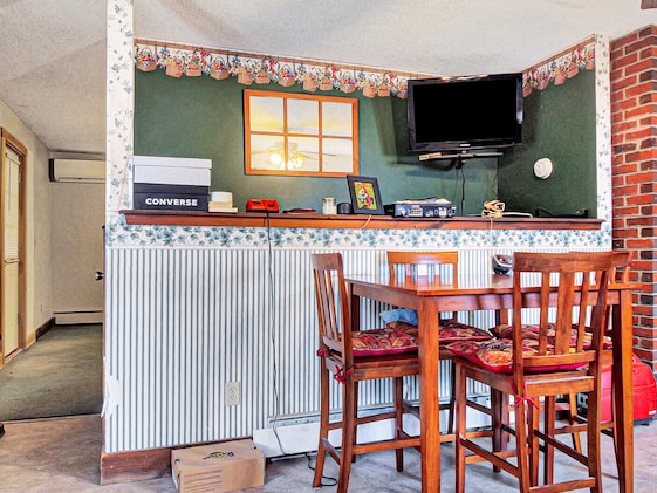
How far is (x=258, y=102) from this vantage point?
3.78m

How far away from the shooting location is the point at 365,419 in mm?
2288

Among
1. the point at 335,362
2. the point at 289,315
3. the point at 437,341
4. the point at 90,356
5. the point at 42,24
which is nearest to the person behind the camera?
the point at 437,341

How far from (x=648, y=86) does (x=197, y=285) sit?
2985 millimetres

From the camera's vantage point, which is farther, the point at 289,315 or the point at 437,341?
the point at 289,315

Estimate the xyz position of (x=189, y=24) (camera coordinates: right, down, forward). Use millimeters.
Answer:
(-839, -1340, 3248)

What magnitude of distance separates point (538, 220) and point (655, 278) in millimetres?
849

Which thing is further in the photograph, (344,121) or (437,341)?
(344,121)

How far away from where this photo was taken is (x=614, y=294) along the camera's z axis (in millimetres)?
2018

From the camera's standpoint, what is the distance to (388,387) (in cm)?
297

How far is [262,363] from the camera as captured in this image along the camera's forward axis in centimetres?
272

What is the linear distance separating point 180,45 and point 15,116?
2996 millimetres

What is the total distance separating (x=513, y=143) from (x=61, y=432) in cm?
340

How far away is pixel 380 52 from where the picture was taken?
12.1 ft

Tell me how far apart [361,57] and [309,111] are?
20.7 inches

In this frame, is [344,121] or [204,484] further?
[344,121]

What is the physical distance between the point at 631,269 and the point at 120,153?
3.14 meters

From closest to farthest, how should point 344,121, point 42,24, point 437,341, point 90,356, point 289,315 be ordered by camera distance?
point 437,341 < point 289,315 < point 42,24 < point 344,121 < point 90,356

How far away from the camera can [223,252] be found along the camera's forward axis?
2.66m

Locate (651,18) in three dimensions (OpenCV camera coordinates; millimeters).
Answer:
(1948, -1375, 3161)

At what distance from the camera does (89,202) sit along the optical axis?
7669mm

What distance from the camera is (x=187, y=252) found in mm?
2596

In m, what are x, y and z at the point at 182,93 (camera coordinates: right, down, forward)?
(-0.99, -1.04, 3.63)
